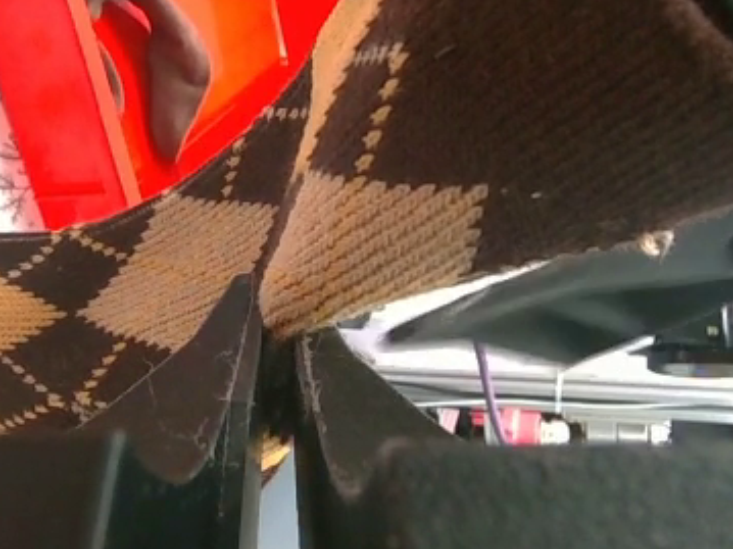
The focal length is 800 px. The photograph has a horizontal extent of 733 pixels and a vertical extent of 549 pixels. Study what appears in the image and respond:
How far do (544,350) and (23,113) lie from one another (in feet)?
1.047

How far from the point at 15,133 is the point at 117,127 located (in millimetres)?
76

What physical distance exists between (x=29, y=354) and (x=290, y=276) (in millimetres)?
76

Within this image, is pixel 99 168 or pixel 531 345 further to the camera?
pixel 99 168

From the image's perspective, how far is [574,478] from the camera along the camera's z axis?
0.114ft

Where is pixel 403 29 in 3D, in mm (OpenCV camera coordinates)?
(5, -35, 113)

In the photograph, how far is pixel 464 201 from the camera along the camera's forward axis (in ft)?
0.374

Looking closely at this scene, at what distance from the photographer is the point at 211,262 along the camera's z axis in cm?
16.3

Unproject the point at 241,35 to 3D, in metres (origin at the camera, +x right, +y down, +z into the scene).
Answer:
(-0.112, -0.216, 0.702)

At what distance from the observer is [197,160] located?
57.9 centimetres

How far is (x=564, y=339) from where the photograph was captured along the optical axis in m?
0.226

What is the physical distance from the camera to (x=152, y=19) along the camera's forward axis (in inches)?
19.78

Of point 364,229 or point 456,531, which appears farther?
point 364,229

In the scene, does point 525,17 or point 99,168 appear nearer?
point 525,17

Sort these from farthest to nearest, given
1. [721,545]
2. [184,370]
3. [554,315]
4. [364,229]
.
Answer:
1. [554,315]
2. [364,229]
3. [184,370]
4. [721,545]

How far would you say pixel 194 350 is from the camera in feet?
0.347

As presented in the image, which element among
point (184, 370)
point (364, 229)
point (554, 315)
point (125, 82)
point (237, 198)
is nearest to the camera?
point (184, 370)

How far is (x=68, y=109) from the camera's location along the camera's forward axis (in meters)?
0.400

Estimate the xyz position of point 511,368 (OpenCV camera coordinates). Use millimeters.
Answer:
(153, 98, 892)

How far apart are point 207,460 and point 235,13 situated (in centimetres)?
67.0

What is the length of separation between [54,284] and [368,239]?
86 mm

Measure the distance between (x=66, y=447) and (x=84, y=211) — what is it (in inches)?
16.51

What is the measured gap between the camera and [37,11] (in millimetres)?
374
